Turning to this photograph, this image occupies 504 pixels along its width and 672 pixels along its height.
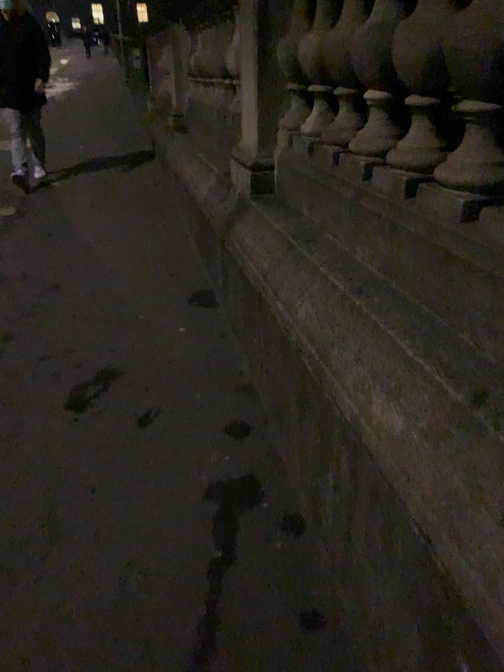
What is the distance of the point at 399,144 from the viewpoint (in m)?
1.51

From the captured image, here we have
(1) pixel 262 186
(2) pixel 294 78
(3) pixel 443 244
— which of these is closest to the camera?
(3) pixel 443 244

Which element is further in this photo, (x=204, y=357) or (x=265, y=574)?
(x=204, y=357)

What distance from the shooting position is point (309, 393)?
1507mm

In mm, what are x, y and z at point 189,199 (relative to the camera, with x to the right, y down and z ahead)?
(-440, -918, 3957)

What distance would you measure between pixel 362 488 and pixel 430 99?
0.92 metres

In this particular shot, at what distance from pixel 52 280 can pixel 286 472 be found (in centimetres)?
220

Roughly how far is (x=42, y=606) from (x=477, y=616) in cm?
114

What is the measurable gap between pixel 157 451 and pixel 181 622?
671 millimetres

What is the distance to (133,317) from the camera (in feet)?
9.47

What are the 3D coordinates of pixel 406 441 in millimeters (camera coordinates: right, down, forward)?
(281, 203, 1004)

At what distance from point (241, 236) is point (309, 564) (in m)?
1.31

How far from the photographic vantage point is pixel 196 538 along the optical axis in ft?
5.33

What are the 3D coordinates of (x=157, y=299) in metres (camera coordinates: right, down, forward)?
(-0.51, -0.16, 3.07)

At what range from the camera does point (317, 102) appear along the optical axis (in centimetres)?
205

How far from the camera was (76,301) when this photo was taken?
3.09 metres

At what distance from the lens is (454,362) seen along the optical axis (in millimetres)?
1050

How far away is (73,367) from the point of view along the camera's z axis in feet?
8.14

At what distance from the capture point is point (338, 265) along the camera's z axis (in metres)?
1.61

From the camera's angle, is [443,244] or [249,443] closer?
[443,244]

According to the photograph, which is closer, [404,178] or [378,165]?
[404,178]

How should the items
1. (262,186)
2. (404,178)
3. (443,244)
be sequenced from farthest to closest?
(262,186), (404,178), (443,244)

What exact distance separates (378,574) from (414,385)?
39cm
